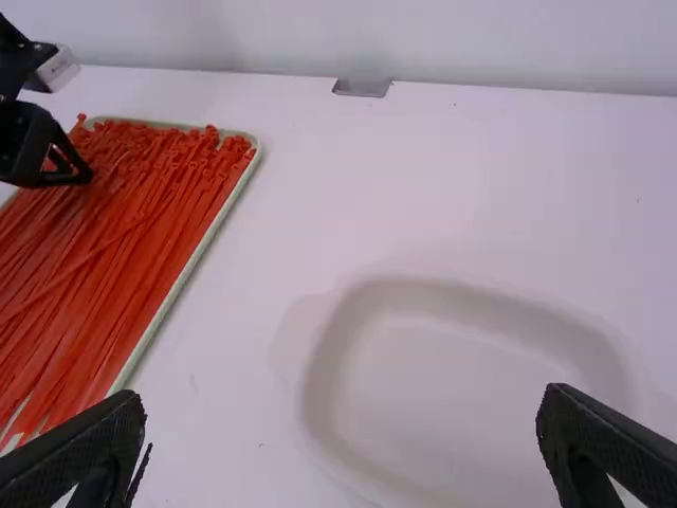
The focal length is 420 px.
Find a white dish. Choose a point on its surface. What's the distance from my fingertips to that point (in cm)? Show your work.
Where the fingertips would meet: at (342, 411), depth ~ 9.5 cm
White dish: at (421, 378), depth ~ 28.2 cm
Forward = object depth - fingertip depth = 28.2 - 9.5 = 18.7 cm
Right of the fingertips ~ 5.5 cm
Down from the fingertips ~ 4.7 cm
Total distance = sqrt(forward**2 + right**2 + down**2) = sqrt(18.7**2 + 5.5**2 + 4.7**2) = 20.1 cm
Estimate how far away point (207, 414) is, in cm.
29.6
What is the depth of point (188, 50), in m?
0.56
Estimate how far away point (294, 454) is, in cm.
27.1
